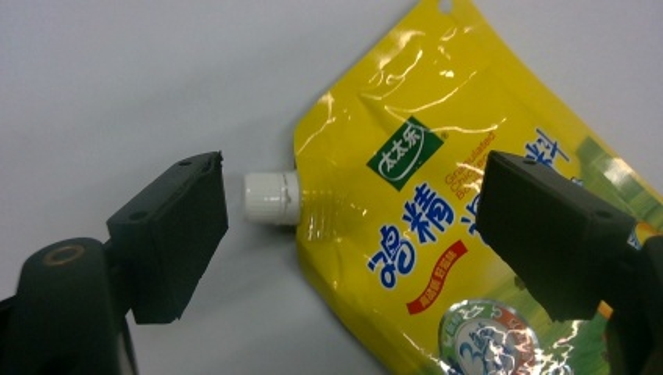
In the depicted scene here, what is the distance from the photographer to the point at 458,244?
14.4cm

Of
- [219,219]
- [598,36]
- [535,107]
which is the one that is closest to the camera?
[219,219]

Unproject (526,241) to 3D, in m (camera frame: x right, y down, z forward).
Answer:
(0.049, 0.014, 0.085)

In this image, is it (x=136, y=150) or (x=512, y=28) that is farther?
(x=512, y=28)

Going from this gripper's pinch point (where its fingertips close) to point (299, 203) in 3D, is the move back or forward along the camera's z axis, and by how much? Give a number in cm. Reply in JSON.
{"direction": "forward", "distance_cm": 2.4}

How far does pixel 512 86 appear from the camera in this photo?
160 millimetres

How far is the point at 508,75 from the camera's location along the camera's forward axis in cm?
16.0

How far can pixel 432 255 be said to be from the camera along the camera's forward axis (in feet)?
0.47

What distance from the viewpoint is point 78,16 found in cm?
14.6

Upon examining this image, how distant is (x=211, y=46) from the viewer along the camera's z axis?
0.498 feet

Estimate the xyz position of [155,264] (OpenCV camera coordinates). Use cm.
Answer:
(-3.6, 1.6, 7.0)

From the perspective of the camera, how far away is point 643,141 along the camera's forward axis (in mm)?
175

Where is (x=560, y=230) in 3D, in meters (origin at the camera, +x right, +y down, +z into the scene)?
(0.051, 0.009, 0.075)

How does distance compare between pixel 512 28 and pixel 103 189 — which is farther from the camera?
pixel 512 28

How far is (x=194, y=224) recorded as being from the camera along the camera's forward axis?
0.08m

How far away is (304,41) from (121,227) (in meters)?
0.12

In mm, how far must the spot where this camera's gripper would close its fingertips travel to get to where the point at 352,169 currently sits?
38

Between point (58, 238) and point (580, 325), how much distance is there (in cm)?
21.2

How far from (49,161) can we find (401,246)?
5.82 inches

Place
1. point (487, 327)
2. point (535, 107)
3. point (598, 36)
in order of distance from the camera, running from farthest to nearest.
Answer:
point (598, 36), point (535, 107), point (487, 327)

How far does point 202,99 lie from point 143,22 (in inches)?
1.73

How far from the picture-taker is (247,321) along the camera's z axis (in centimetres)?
13.7

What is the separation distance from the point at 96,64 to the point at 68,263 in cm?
11.7

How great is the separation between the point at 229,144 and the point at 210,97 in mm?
23

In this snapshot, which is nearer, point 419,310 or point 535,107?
point 419,310

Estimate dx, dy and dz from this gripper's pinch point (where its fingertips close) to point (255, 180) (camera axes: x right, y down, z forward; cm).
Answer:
(-3.4, 0.2, 2.1)

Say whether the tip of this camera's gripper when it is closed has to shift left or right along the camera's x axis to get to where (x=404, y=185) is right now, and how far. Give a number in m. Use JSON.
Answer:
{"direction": "right", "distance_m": 0.027}
